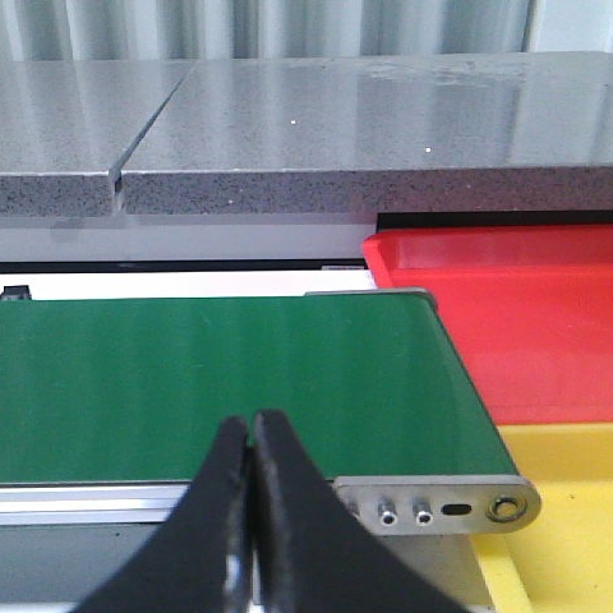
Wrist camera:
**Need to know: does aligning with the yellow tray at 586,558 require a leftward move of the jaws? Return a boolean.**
false

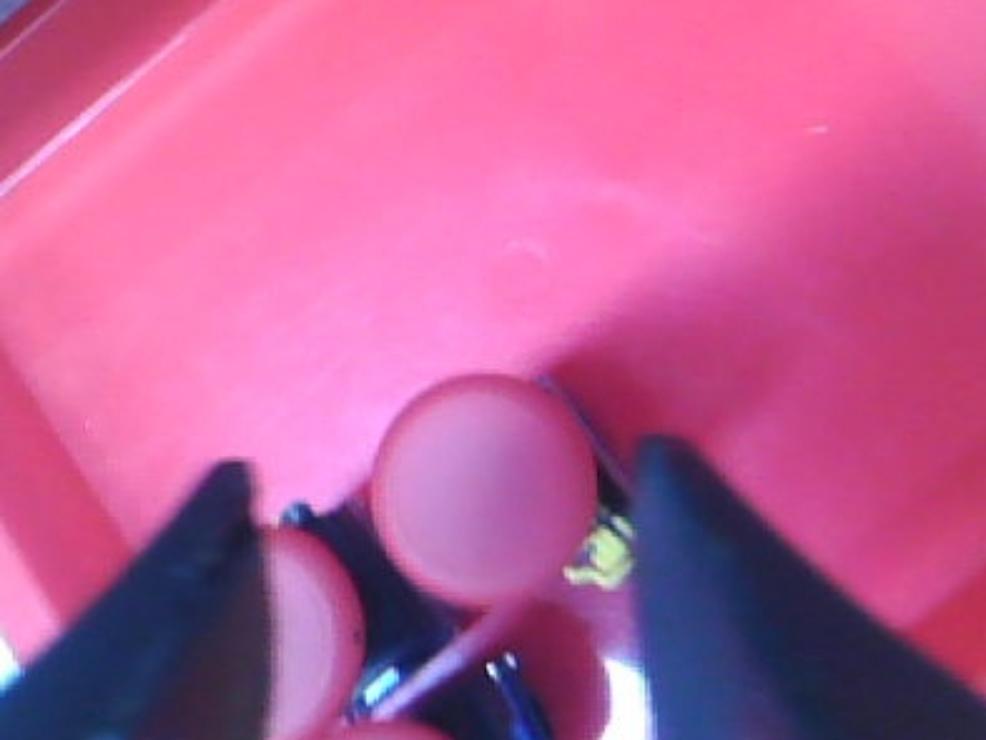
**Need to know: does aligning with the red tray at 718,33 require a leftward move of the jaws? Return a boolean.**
false

